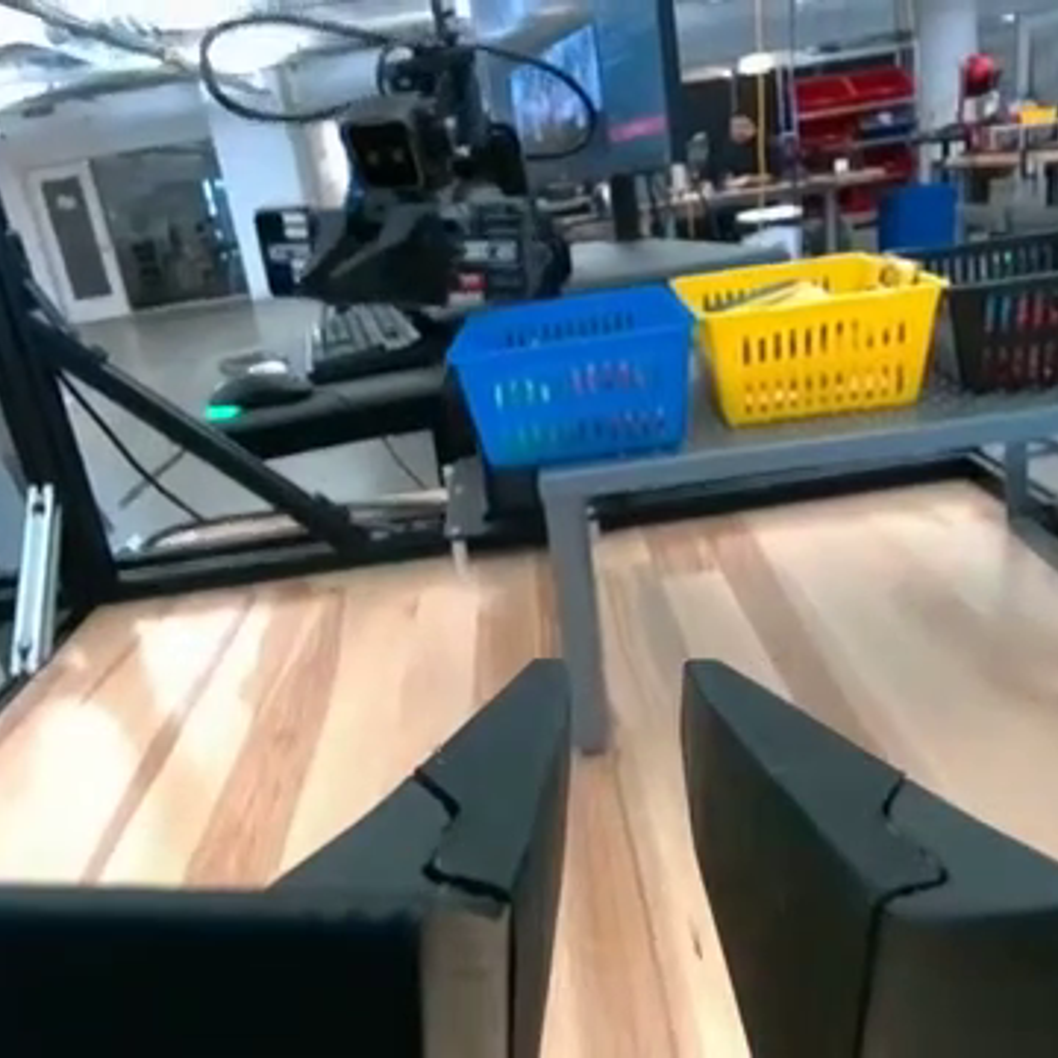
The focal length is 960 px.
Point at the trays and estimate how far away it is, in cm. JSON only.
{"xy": [815, 333], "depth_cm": 43.8}
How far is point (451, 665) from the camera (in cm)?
60.8
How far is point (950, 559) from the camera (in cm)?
64.7
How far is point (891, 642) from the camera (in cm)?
55.8
